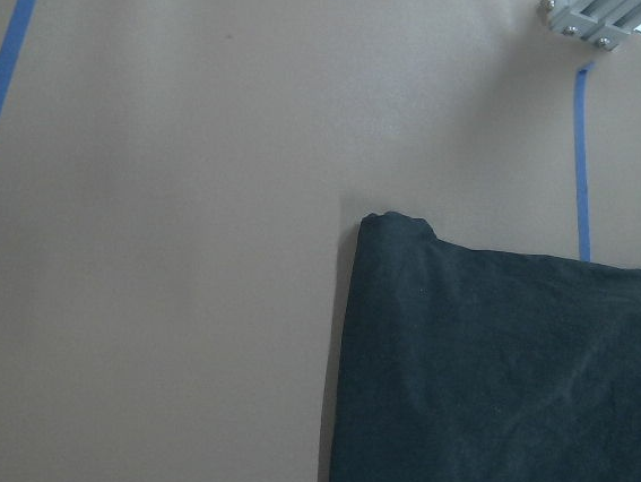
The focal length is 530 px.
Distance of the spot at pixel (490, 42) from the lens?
Around 41.1 centimeters
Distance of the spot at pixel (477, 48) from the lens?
Around 40.6 centimeters
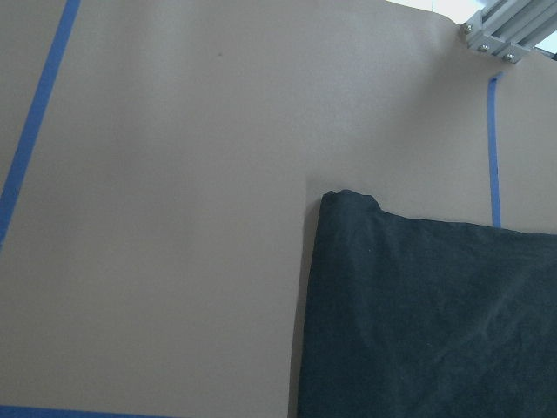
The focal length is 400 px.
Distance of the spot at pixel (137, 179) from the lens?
Around 29.4 centimeters
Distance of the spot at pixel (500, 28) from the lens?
Around 39.4 centimeters
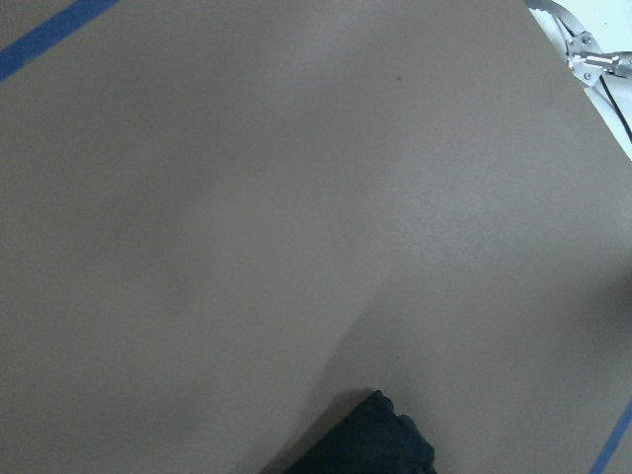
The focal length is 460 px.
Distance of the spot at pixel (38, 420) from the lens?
Around 19.1 centimeters
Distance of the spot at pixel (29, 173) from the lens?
Around 19.4 centimeters
